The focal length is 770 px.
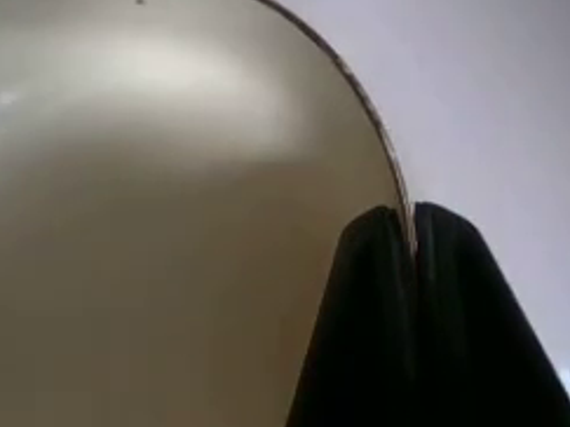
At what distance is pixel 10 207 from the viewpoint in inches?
6.97

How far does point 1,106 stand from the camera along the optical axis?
0.177 metres

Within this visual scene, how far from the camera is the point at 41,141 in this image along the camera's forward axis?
0.177m

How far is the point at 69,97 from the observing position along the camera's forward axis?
174 millimetres
